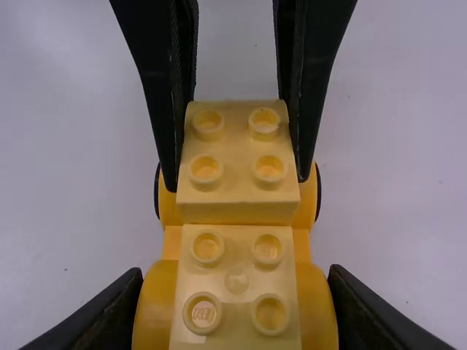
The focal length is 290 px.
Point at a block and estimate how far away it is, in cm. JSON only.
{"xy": [237, 302], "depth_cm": 7.2}
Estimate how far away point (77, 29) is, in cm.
18.8
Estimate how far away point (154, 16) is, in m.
0.063
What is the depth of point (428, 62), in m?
0.175
